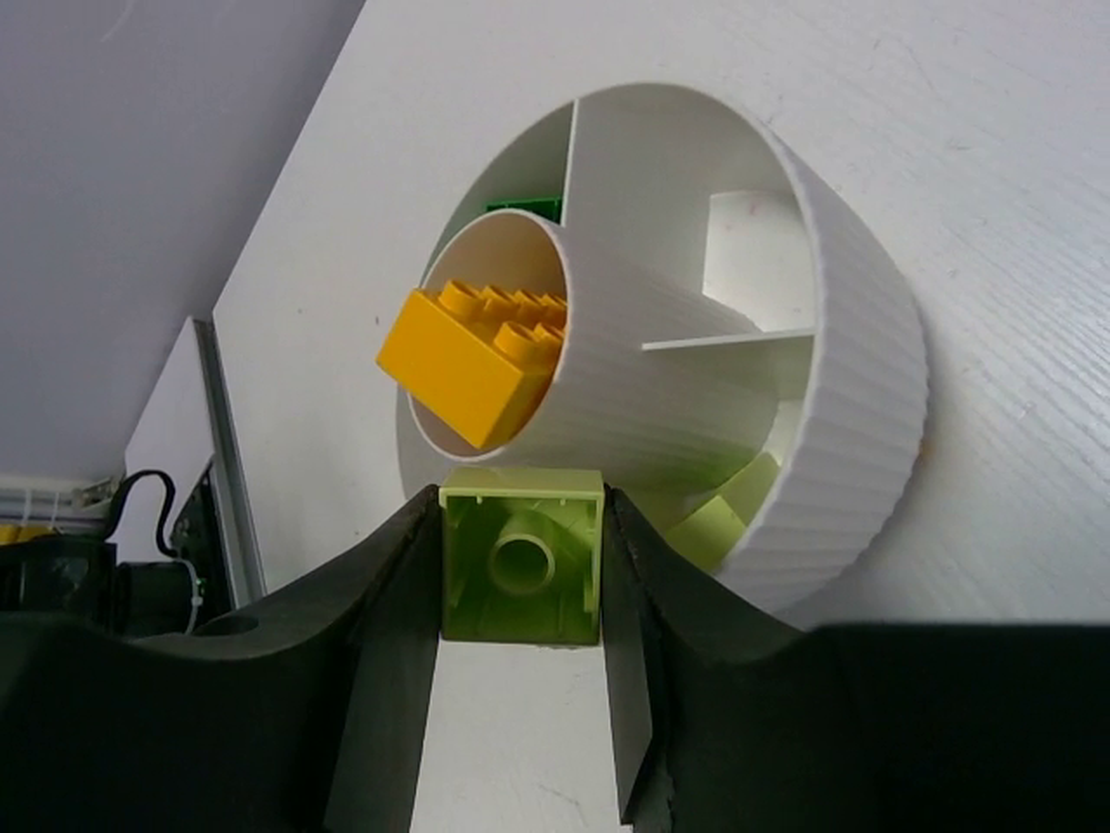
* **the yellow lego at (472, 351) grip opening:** 3.4 cm
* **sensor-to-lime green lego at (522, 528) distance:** 12.9 cm
